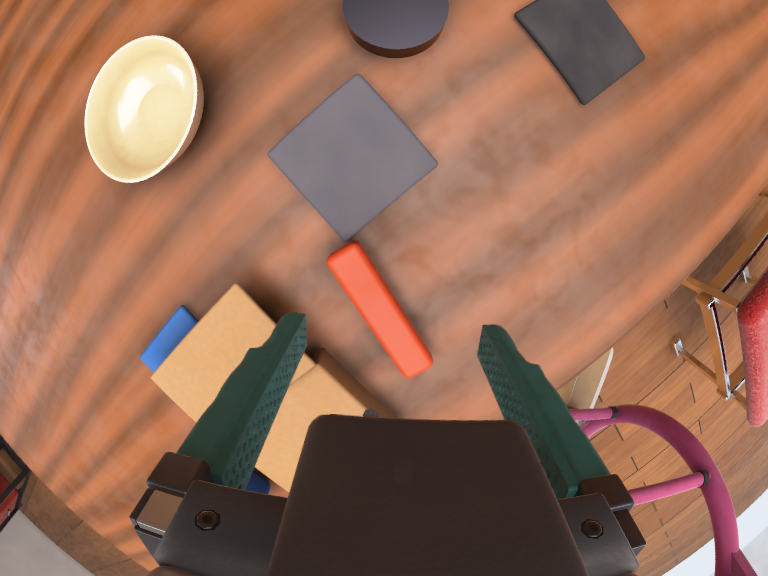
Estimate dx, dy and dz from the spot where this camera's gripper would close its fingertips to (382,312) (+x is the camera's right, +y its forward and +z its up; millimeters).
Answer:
(-6, 82, 5)

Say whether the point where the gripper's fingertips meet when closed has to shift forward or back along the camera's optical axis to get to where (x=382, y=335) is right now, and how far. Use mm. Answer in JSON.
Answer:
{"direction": "forward", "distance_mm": 88}

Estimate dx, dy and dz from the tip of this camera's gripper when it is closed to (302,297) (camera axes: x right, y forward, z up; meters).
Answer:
(-0.065, 0.099, 0.015)

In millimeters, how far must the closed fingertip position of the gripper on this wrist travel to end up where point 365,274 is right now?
82

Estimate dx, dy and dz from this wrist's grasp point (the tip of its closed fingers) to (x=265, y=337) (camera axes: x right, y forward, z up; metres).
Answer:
(-0.087, 0.074, -0.012)

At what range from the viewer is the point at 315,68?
0.701 ft

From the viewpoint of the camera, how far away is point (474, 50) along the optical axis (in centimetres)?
20.8

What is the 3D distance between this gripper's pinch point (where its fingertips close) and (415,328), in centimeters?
10.8

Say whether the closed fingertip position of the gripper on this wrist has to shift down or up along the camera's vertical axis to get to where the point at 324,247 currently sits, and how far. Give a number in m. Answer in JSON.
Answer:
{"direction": "up", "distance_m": 0.051}

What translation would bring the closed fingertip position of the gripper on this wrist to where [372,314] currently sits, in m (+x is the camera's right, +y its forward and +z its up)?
(-0.013, 0.083, 0.004)

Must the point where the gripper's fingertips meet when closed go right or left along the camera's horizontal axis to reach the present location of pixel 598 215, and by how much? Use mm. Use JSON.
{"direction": "right", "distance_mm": 160}

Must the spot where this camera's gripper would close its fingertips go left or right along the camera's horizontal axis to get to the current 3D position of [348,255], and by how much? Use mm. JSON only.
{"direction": "left", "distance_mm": 28}

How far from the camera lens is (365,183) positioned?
0.23m

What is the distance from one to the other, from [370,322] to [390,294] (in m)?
0.02

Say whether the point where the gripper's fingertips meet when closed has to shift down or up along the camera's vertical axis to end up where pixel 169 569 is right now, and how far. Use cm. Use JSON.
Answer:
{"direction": "down", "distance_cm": 2.0}

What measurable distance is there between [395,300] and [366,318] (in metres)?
0.02

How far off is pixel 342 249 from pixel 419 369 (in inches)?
4.10

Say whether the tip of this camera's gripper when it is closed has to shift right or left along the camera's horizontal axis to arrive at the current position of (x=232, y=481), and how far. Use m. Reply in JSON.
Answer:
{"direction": "left", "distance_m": 0.042}

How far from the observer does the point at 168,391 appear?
0.26 metres

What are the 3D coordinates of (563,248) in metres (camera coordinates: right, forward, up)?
(0.136, 0.251, 0.030)
